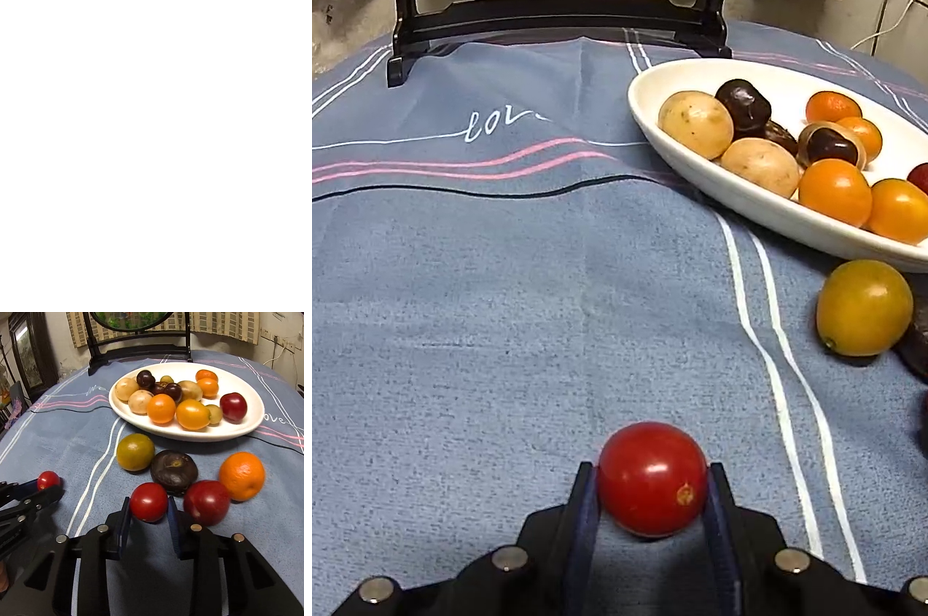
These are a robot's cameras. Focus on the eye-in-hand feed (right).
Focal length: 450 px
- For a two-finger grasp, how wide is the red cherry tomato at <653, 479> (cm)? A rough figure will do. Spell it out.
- three centimetres
